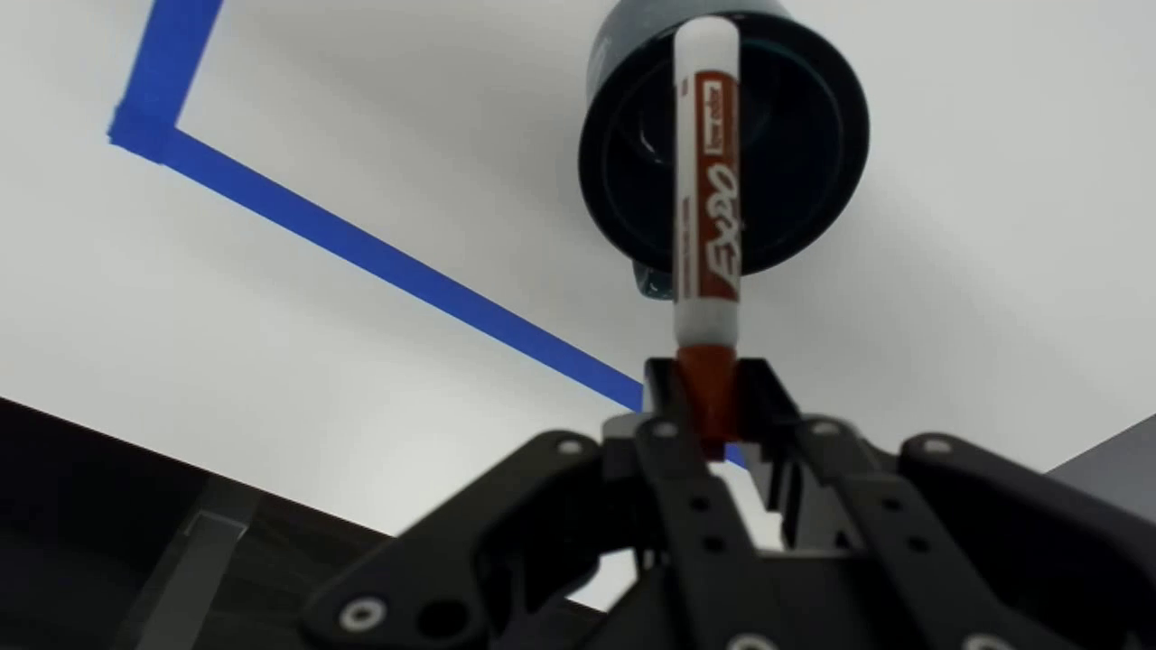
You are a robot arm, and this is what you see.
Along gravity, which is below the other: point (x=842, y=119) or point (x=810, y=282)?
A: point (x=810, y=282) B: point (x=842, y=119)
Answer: A
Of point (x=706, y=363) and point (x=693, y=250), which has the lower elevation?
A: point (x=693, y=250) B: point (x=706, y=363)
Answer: A
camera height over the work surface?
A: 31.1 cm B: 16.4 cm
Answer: A
